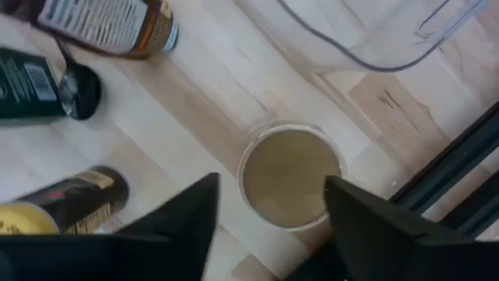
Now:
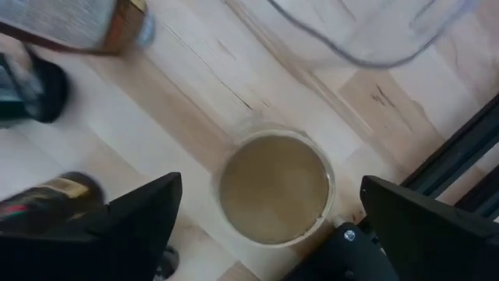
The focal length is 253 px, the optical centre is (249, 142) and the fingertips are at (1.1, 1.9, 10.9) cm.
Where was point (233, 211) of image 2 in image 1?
[256, 200]
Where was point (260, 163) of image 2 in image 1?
[280, 154]
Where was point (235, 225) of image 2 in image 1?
[258, 210]
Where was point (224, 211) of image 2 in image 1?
[248, 199]
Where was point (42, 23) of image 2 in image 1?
[86, 30]
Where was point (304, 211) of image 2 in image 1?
[316, 201]
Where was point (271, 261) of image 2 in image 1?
[284, 252]
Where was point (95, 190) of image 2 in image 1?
[120, 182]
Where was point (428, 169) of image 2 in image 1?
[436, 167]
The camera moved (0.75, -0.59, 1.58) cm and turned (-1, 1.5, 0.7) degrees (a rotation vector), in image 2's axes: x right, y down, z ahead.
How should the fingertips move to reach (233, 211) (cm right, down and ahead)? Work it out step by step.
In image 1: (256, 200)
Lens distortion: small
Without the rotation = (256, 200) rotated by (1, -1.5, -0.7) degrees = (250, 195)
Parallax in x = 250 - 233 = 17 px
Pixels from centre = 250 - 249 = 1 px
Depth = (focal length * move right - pixels from centre * move ahead) / parallax = (253 * 0.75 - 1 * 1.58) / 17 = (189.75 - 1.58) / 17 = 188.17 / 17 = 11.1 cm
Right of the camera = (x - centre x) * depth / focal length = (233 - 249) * 11.1 / 253 = -0.7 cm
Down from the camera = (y - centre y) * depth / focal length = (211 - 142) * 11.1 / 253 = 3.0 cm
Offset = (right, down, depth) - fingertips = (-0.7, 3.0, 11.1) - (1.1, 1.9, 10.9) = (-1.8, 1.1, 0.2) cm
Between the fingers? maybe
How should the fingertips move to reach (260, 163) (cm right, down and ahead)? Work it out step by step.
In image 1: (280, 154)
Lens distortion: small
Without the rotation = (280, 154) rotated by (1, -1.5, -0.7) degrees = (273, 149)
Parallax in y = 149 - 163 = -14 px
Pixels from centre = 149 - 142 = 7 px
Depth = (focal length * move down - pixels from centre * move ahead) / parallax = (253 * (-0.59) - 7 * 1.58) / (-14) = (-149.27 - 11.06) / (-14) = -160.33 / (-14) = 11.5 cm
Right of the camera = (x - centre x) * depth / focal length = (260 - 249) * 11.5 / 253 = 0.5 cm
Down from the camera = (y - centre y) * depth / focal length = (163 - 142) * 11.5 / 253 = 1.0 cm
Offset = (right, down, depth) - fingertips = (0.5, 1.0, 11.5) - (1.1, 1.9, 10.9) = (-0.6, -0.9, 0.6) cm
Between the fingers? maybe
